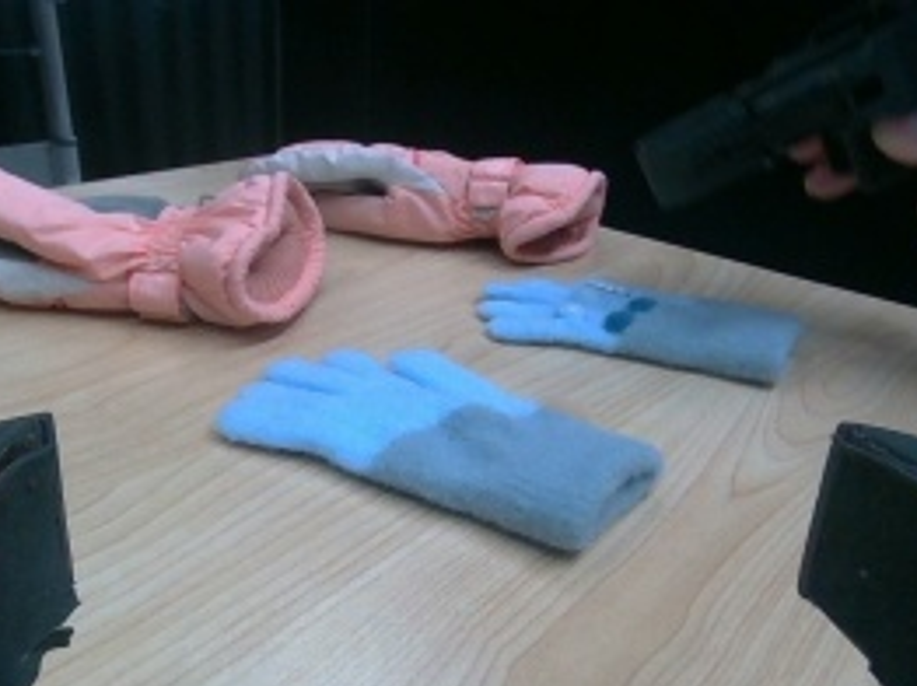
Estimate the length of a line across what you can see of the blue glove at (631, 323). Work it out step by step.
Actual size ≈ 13.2 cm
Edges: (481, 299), (788, 350)
Size in the image = √((788 − 481)² + (350 − 299)²) = 311 px
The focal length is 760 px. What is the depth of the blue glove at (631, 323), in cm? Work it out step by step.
Distance from the camera = focal length × actual size / size in the image = 760 × 13.2 / 311 = 32.3 cm
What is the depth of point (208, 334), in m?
0.320
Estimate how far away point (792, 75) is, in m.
0.282
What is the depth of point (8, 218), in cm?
31.1
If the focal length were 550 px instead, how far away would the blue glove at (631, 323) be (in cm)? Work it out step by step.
Distance from the camera = focal length × actual size / size in the image = 550 × 13.2 / 311 = 23.3 cm
